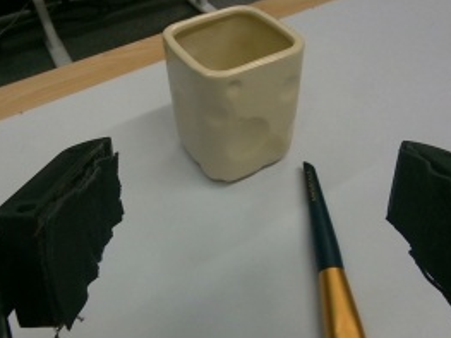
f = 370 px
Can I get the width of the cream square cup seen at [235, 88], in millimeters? about 94 mm
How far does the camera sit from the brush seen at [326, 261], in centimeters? about 23.4 cm
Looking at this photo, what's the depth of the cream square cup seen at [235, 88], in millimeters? about 232 mm
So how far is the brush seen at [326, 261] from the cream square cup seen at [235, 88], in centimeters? about 12.3 cm
